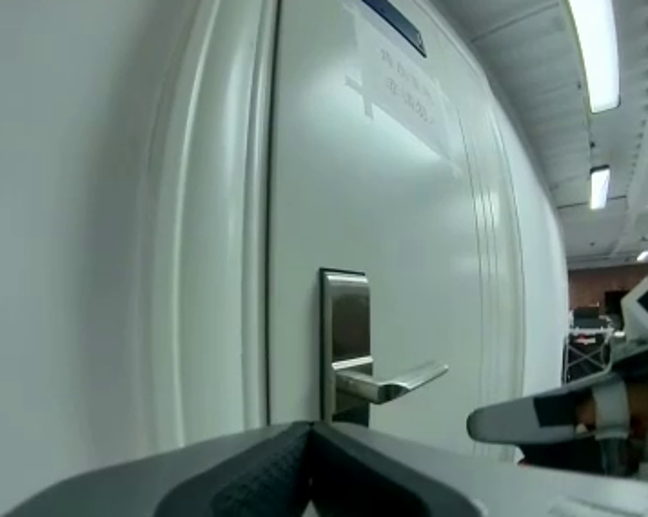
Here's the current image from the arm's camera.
Has the spot at [204, 55] got more than 40 cm of space between it and the camera? Write 1 for yes and 0 for no.
0
What distance is there between the spot at [82, 142] and the spot at [429, 485]? Round it.
Somewhere around 27 cm.
How much distance separates the camera from the spot at [187, 394]? Round it.
It's 17 cm away.
How far away from the viewer does the spot at [512, 302] sit? Round it.
Maybe 75 cm.
